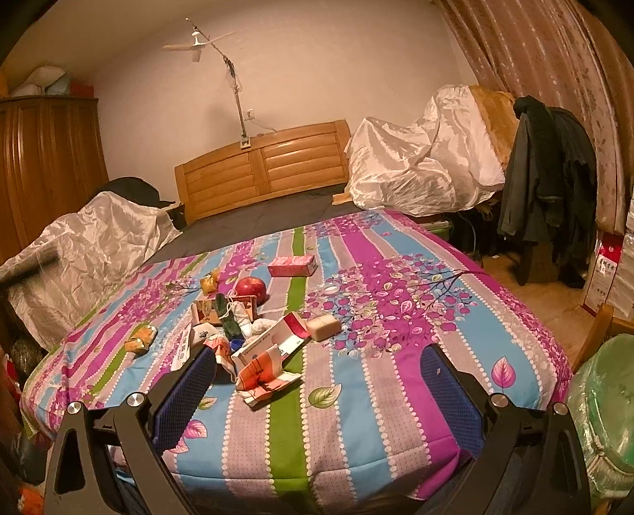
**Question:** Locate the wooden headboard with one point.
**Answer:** (262, 168)

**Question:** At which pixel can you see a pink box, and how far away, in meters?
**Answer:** (292, 265), 0.70 meters

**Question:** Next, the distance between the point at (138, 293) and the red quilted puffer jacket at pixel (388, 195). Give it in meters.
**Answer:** Red quilted puffer jacket not visible.

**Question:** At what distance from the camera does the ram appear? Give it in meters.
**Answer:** Not visible.

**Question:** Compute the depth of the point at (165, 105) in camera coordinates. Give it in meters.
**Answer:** Approx. 1.75 meters.

